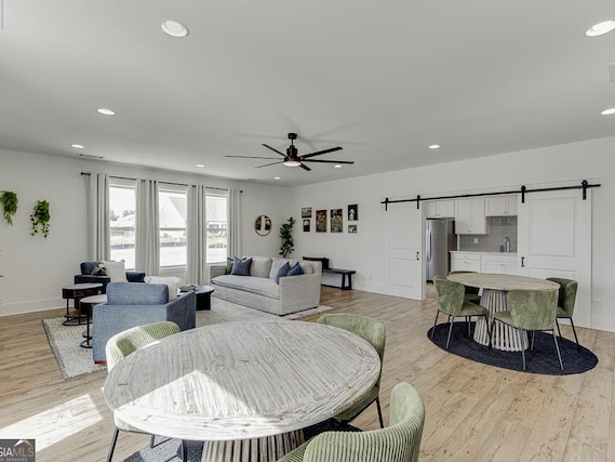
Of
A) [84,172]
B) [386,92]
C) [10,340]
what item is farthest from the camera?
[84,172]

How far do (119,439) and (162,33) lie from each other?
2708 mm

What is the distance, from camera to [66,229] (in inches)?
228

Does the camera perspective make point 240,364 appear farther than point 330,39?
No

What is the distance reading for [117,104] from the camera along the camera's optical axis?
3.31 meters

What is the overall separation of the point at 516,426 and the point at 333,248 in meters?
6.04

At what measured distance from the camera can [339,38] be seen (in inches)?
84.3

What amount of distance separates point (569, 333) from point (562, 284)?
0.88m

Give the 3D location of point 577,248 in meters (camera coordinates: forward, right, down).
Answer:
(4.54, 3.91, 0.25)

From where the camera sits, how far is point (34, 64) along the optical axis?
254 centimetres

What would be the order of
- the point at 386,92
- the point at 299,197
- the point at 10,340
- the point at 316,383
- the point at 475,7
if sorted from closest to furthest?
the point at 316,383
the point at 475,7
the point at 386,92
the point at 10,340
the point at 299,197

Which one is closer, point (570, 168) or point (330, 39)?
point (330, 39)

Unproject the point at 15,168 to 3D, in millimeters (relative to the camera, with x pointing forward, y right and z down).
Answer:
(5346, -4823, -1035)

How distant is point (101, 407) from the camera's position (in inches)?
99.3

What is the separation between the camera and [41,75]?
2.71m

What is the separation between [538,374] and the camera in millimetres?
3051

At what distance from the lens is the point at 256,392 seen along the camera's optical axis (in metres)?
1.25

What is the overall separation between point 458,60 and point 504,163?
11.7 feet

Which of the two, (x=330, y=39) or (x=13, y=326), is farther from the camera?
(x=13, y=326)

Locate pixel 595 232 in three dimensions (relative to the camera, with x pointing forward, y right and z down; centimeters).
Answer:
(443, 405, 2)

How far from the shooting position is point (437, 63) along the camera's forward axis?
8.02 feet

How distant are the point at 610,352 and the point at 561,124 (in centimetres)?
270

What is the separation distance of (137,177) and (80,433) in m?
5.33
